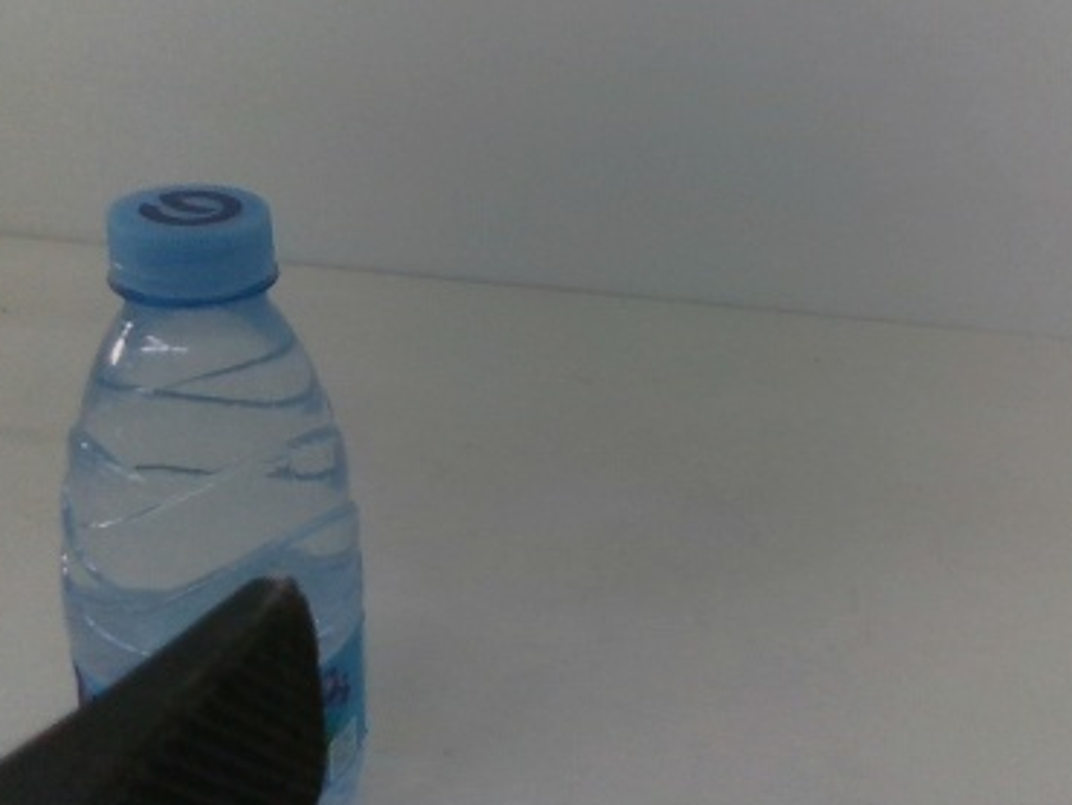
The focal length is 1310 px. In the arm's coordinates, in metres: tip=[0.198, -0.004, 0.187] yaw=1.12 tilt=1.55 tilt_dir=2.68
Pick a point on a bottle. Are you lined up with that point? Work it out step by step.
Bottle: at (204, 499)
Going straight down, the gripper lands: below the picture
Offset right in the picture ≈ -0.094 m
Offset up in the picture ≈ 0.142 m
Picture right, in the arm's axes = (cos(yaw), sin(yaw)) = (cos(1.12), sin(1.12)) = (0.436, 0.900)
Picture up, in the arm's axes = (-sin(yaw), cos(yaw)) = (-0.900, 0.436)
Move = offset right * picture right + offset up * picture up = -0.094 * (0.436, 0.900) + 0.142 * (-0.900, 0.436) = (-0.169, -0.023) m
New position = tip + move = (0.198, -0.004) + (-0.169, -0.023) = (0.029, -0.027) m
Distance to move = sqrt((-0.169)^2 + (-0.023)^2) = 0.171 m
Lined up (within 0.02 m)? 0.171 >= 0.02, so no
